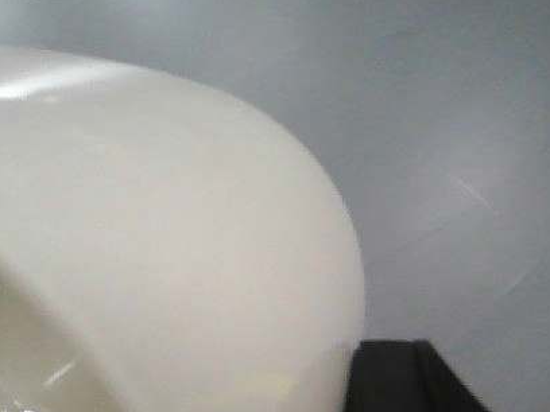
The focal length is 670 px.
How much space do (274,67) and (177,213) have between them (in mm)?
1732

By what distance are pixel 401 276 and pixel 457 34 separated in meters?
0.730

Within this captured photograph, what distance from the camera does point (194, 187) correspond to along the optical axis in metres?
0.098

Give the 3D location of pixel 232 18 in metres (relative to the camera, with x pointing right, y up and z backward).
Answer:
(-0.122, 0.539, -1.930)

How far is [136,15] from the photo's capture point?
2068 millimetres

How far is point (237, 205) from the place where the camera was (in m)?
0.102

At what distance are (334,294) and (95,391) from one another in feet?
0.269

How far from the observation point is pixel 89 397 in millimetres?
167

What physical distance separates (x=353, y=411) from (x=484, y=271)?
125.3cm

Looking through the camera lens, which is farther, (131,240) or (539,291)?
(539,291)

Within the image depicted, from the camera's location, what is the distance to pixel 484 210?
4.434ft

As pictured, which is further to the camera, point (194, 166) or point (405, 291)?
point (405, 291)

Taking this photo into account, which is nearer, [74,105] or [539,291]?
[74,105]

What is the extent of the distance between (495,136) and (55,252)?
1.527 metres

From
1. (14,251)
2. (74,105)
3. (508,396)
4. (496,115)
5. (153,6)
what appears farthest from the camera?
(153,6)

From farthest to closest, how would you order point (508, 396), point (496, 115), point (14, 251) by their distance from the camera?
point (496, 115), point (508, 396), point (14, 251)

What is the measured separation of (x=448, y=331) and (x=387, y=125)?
1.748 ft

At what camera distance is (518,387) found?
44.43 inches

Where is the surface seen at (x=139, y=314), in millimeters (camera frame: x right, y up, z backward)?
(-16, -13, -82)

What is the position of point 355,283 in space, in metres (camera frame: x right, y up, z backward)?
(0.015, -0.014, -0.122)

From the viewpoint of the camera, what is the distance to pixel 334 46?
5.754 ft

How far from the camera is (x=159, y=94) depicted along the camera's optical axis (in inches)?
4.44

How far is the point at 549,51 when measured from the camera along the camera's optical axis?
1654 millimetres
